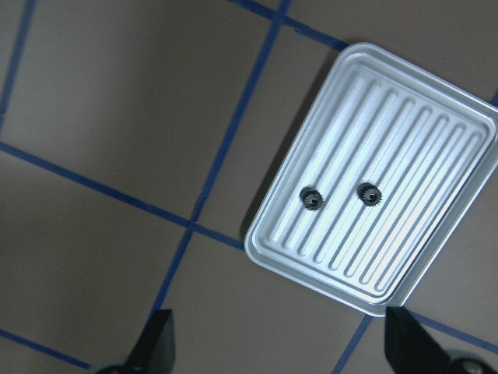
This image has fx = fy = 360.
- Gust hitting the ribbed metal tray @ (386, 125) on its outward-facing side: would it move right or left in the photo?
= left
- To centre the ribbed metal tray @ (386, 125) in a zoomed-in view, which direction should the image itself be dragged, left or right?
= left
